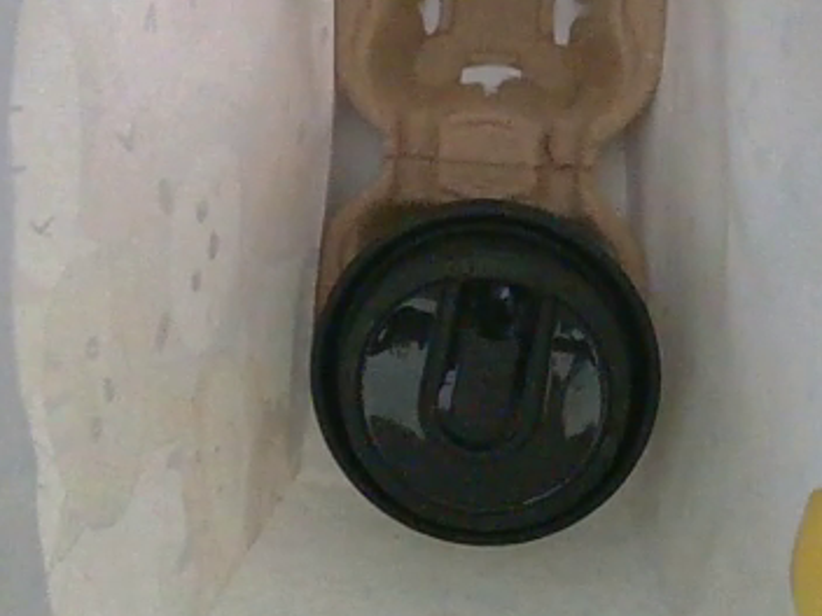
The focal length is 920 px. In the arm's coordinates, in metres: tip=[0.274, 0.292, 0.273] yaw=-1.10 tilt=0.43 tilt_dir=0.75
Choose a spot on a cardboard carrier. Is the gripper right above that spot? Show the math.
Cardboard carrier: at (493, 15)
Where the gripper would land: (437, 304)
Gap right in the picture: about 0.013 m
Gap up in the picture: about 0.085 m
Picture right, in the arm's axes = (cos(yaw), sin(yaw)) = (cos(-1.10), sin(-1.10)) = (0.454, -0.891)
Picture up, in the arm's axes = (-sin(yaw), cos(yaw)) = (0.891, 0.454)
Move = gap right * picture right + gap up * picture up = 0.013 * (0.454, -0.891) + 0.085 * (0.891, 0.454) = (0.082, 0.027) m
New position = tip + move = (0.274, 0.292) + (0.082, 0.027) = (0.356, 0.319) m
Length of the move = sqrt(0.082^2 + 0.027^2) = 0.086 m
Lined up (within 0.02 m)? 0.086 >= 0.02, so no
